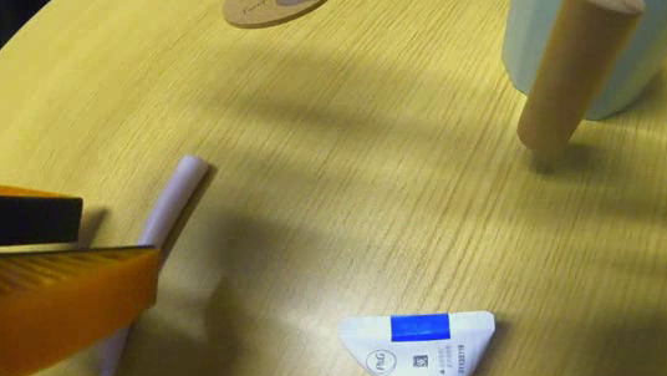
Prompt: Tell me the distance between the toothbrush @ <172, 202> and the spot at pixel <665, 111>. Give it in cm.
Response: 25.5 cm

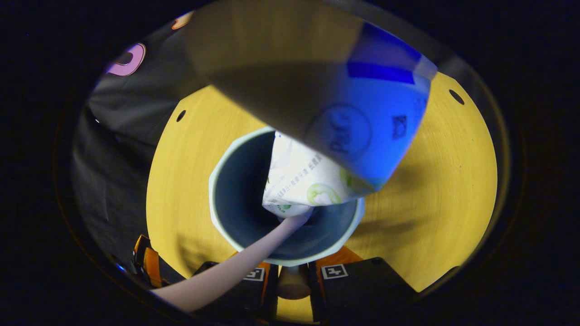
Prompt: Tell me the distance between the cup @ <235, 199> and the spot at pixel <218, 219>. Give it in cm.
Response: 2.9 cm

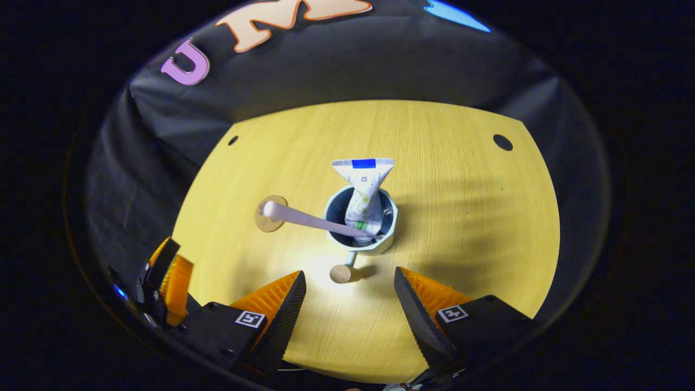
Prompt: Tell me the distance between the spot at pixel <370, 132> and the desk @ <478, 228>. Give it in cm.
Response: 30.9 cm

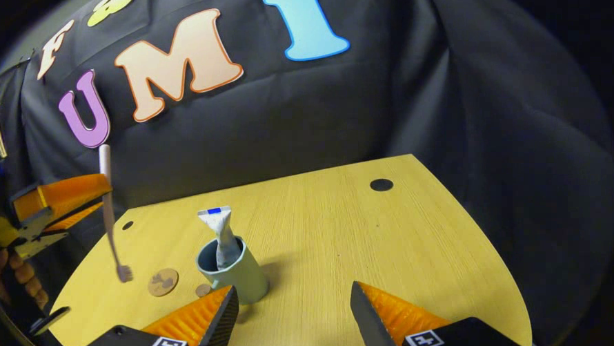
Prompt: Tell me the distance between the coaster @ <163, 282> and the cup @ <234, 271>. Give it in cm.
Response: 24.5 cm

